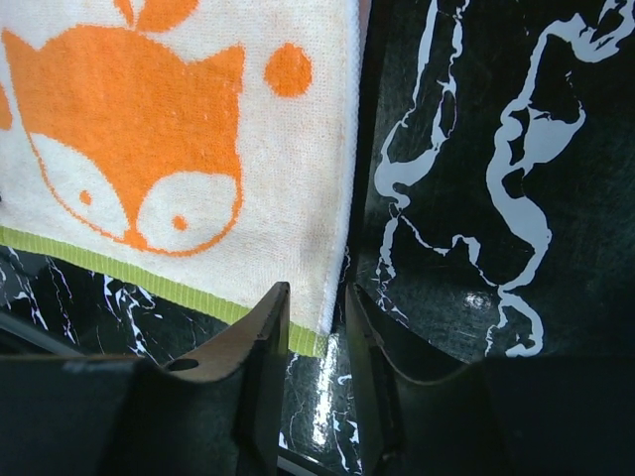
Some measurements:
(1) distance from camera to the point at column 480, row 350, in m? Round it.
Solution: 0.16
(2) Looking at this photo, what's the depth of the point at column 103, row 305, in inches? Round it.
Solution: 11
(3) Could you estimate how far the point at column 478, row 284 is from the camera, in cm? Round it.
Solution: 15
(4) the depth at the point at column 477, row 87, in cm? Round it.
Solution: 12
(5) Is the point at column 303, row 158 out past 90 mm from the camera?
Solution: yep
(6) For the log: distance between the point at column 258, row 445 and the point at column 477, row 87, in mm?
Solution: 120
